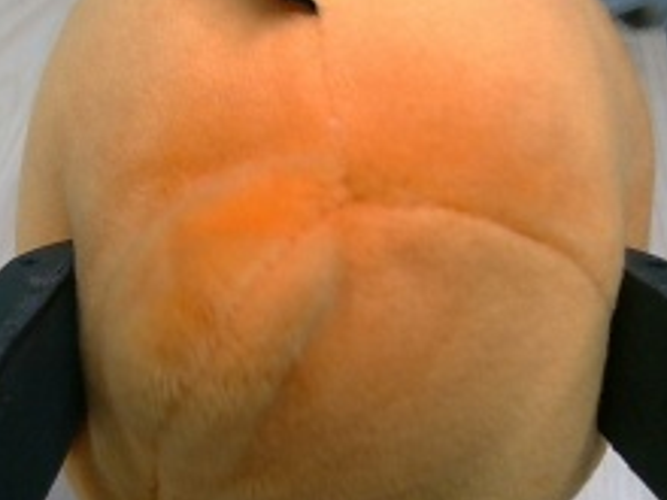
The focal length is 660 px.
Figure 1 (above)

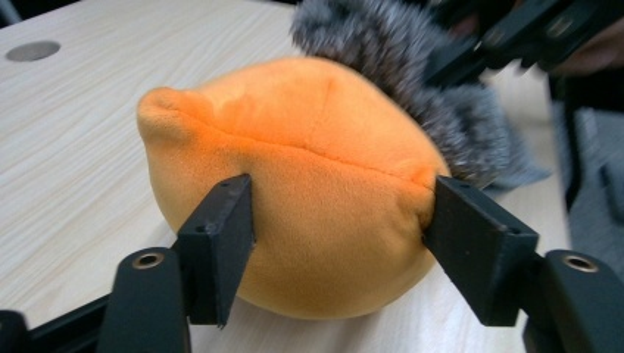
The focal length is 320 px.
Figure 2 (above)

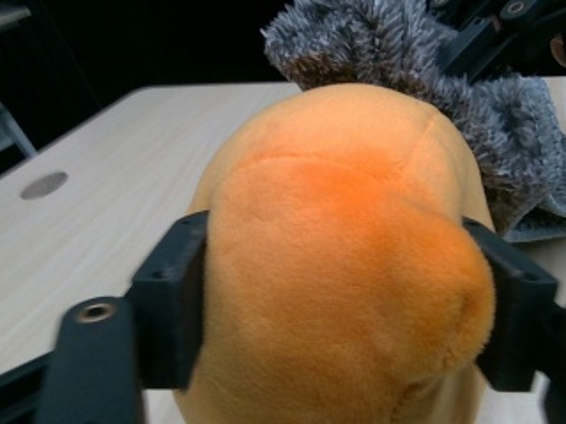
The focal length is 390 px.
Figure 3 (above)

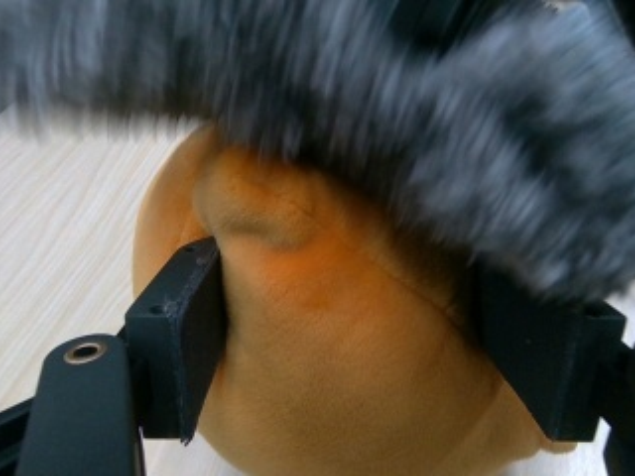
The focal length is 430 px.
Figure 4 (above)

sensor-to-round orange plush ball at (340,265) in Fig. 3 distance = 0.07 m
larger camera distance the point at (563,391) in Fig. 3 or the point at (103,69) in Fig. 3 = the point at (103,69) in Fig. 3
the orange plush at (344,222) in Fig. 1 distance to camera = 0.06 m
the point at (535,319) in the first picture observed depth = 0.07 m
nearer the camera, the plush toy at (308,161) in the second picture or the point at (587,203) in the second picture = the plush toy at (308,161) in the second picture
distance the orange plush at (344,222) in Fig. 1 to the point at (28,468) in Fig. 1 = 0.04 m
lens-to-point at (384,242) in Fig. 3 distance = 0.07 m
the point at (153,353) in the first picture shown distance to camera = 0.07 m
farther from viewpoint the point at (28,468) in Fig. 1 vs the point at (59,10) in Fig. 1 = the point at (59,10) in Fig. 1
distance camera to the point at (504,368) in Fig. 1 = 0.07 m
